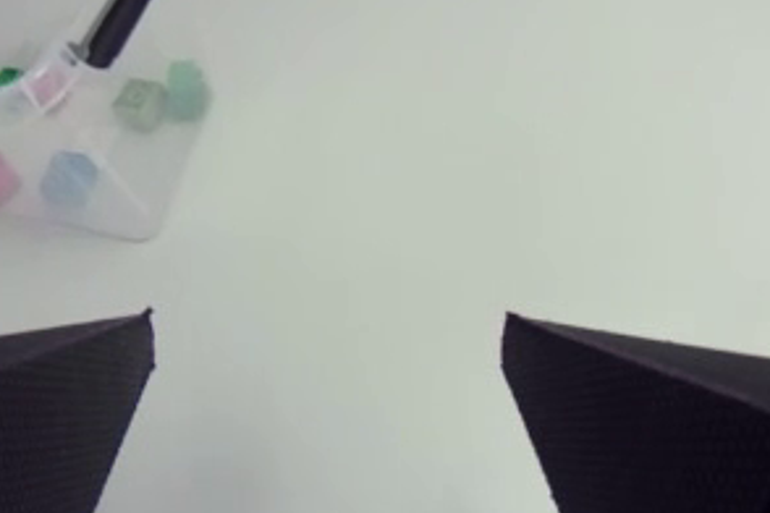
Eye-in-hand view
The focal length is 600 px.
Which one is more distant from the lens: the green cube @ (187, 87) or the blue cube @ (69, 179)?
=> green cube
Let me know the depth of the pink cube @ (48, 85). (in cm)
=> 23.5
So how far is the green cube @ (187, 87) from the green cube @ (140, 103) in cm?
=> 7.5
